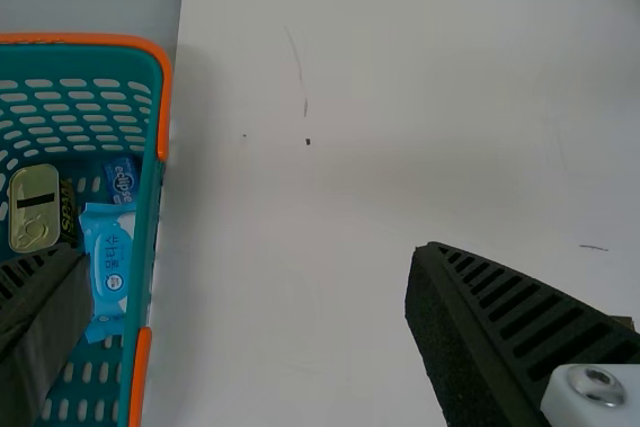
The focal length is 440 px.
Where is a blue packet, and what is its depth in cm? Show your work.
Location: (107, 224)
Endpoints: (107, 204), (107, 336)
Size in pixels = 336 - 204 = 132 px
True size ≈ 14.1 cm
Distance from the camera = focal length × true size / size in pixels = 440 × 14.1 / 132 = 47.0 cm
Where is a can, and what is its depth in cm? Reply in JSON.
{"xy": [43, 206], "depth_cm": 47.4}
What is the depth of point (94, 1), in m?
0.51
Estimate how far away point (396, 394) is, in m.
0.33
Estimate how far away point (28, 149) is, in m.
0.51
